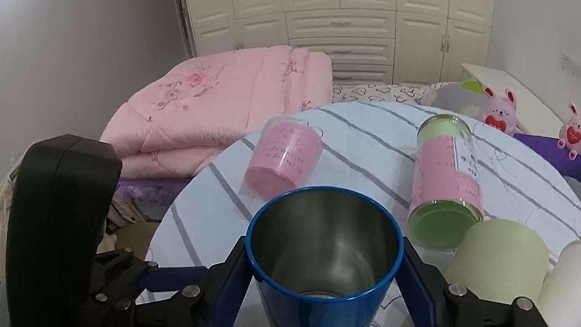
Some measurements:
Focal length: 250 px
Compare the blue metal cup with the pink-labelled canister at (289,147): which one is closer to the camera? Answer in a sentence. Comparing the blue metal cup and the pink-labelled canister at (289,147), the smaller distance from the camera belongs to the blue metal cup.
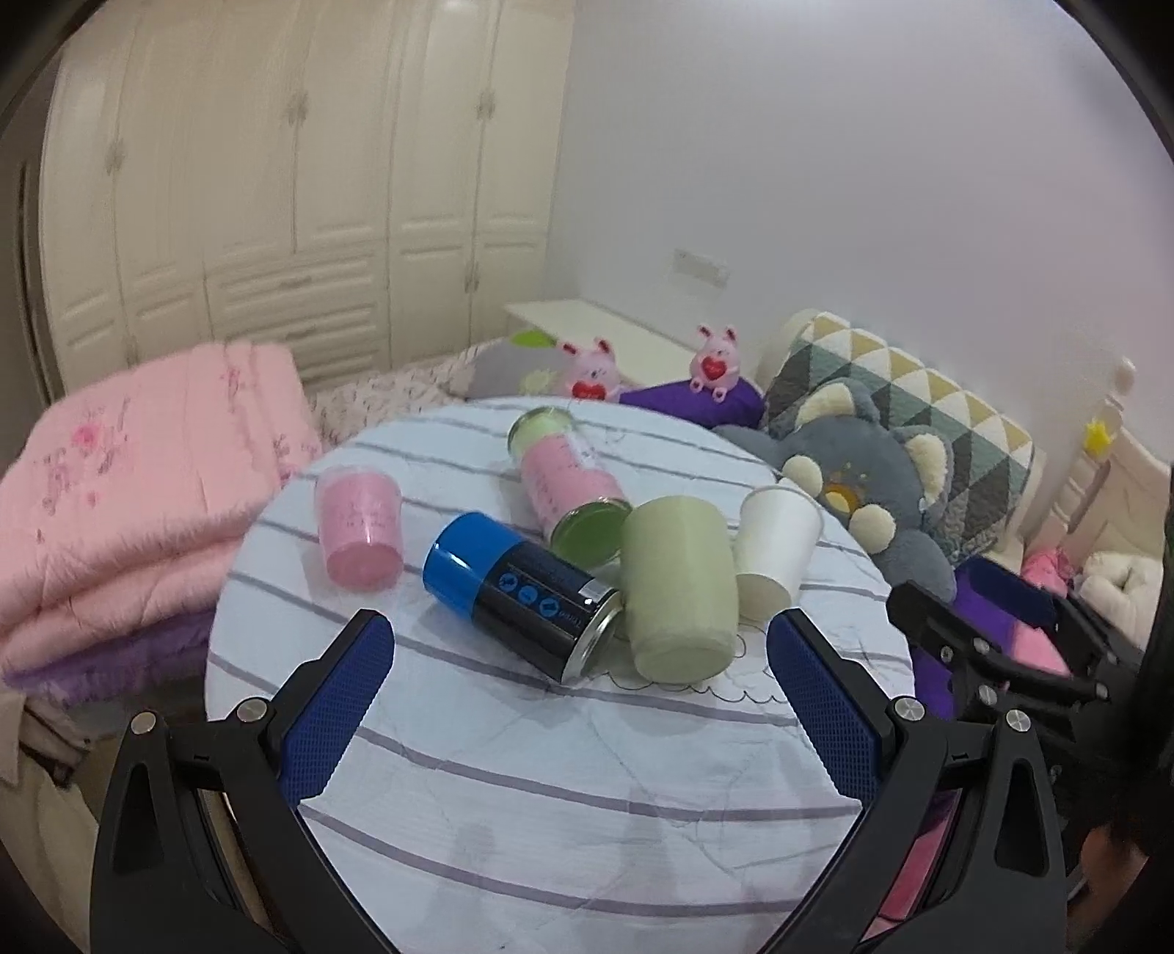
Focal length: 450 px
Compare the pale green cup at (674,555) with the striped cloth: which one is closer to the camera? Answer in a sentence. Comparing the pale green cup at (674,555) and the striped cloth, the smaller distance from the camera belongs to the striped cloth.
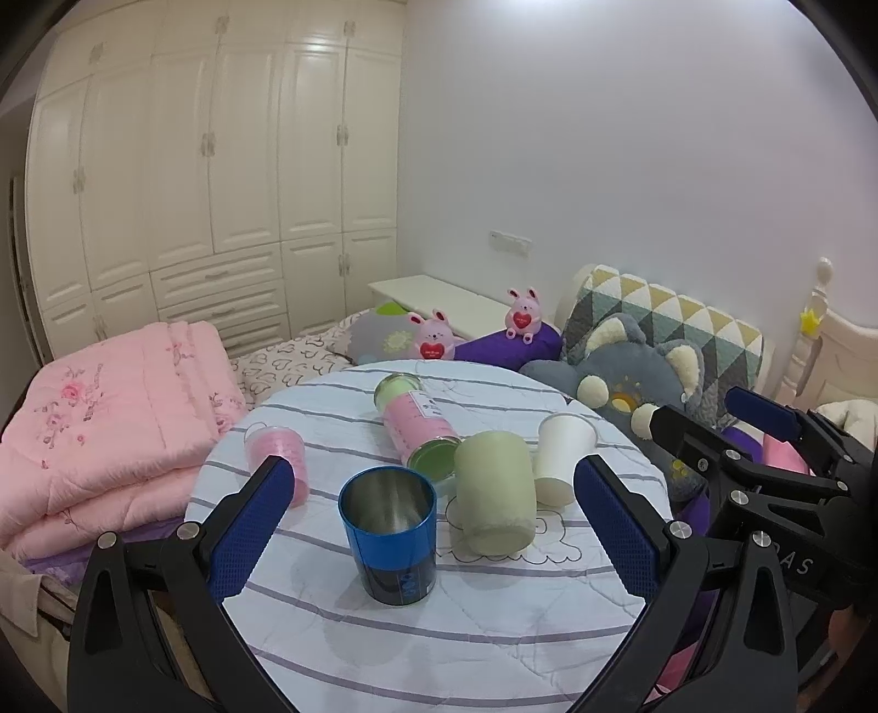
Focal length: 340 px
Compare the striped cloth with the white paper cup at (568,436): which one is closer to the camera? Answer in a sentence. Comparing the striped cloth and the white paper cup at (568,436), the smaller distance from the camera belongs to the striped cloth.
